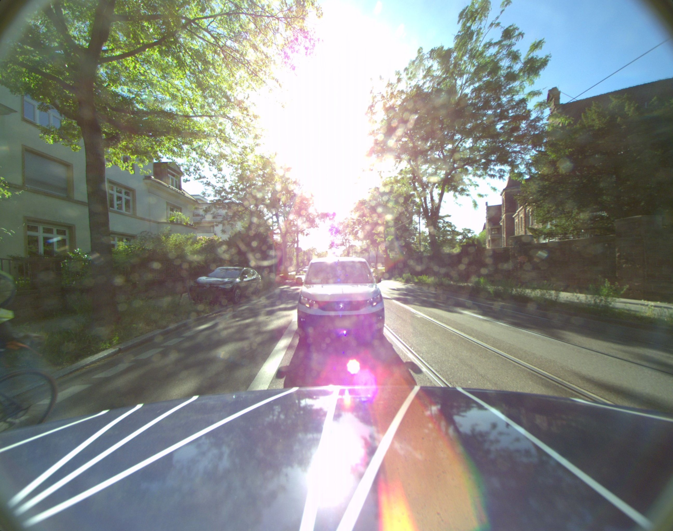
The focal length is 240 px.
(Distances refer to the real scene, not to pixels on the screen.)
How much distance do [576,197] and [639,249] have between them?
6151 mm

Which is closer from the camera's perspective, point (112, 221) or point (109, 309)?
point (109, 309)

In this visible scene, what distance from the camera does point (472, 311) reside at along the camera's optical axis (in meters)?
8.37

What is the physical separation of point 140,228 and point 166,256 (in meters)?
5.49

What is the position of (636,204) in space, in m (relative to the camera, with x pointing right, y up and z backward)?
(16.20, 3.46, -12.81)

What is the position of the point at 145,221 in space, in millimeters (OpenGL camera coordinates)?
(-14049, 3423, -17281)

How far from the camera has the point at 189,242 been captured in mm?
18801

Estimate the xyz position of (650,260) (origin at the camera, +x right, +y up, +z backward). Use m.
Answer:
(10.01, 0.24, -7.57)

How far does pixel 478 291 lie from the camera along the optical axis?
10.9 metres

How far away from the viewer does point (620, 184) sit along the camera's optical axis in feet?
35.8

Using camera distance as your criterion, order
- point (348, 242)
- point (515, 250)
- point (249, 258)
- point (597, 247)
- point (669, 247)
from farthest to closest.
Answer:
point (348, 242) > point (249, 258) > point (515, 250) > point (597, 247) > point (669, 247)

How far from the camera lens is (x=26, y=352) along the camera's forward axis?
221cm

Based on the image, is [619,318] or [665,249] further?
[665,249]

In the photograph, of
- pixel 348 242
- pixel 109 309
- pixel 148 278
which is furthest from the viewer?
pixel 348 242

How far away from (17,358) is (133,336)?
3.68 metres

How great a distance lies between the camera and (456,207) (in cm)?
1856

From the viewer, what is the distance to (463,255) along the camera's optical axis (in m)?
17.8

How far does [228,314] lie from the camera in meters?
8.87

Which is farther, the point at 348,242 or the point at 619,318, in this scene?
the point at 348,242

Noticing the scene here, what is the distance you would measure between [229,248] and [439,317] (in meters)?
25.6

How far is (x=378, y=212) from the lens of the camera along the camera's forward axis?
24155 mm

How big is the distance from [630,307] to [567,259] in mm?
3336

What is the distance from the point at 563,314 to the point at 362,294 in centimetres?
652
